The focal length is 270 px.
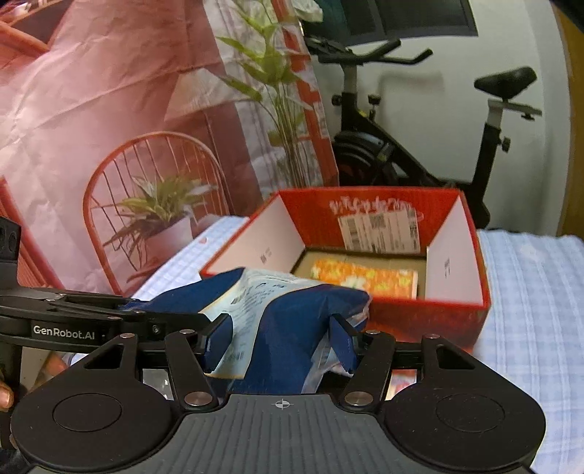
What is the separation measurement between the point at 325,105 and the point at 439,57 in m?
0.585

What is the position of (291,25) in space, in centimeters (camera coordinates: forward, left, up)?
(72.6, -4.3, 83.1)

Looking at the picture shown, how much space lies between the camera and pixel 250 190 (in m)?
0.842

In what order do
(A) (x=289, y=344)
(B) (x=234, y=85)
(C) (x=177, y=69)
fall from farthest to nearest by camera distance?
(B) (x=234, y=85), (C) (x=177, y=69), (A) (x=289, y=344)

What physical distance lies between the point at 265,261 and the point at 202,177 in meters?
0.425

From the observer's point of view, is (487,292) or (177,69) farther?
(177,69)

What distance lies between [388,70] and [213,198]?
3.303 ft

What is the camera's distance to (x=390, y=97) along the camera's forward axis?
105.6cm

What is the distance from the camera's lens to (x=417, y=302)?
0.196 meters

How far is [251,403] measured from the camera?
53 mm

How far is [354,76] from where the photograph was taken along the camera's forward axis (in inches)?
34.54

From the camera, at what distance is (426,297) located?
31.9cm

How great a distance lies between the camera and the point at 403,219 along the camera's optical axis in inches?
15.25

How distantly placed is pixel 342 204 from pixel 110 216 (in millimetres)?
528

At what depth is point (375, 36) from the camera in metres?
0.974

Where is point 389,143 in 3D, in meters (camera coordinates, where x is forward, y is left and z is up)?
(0.958, -0.436, 0.445)

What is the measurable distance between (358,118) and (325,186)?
1.062 feet

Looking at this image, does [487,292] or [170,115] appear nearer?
[487,292]

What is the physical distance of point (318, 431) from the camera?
0.045 meters

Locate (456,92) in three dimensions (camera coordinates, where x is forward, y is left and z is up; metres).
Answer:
(0.819, -0.747, 0.687)

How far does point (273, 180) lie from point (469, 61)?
989 millimetres

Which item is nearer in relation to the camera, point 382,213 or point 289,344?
point 289,344

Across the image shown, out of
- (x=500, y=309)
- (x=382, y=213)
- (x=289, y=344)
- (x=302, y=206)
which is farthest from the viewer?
(x=302, y=206)
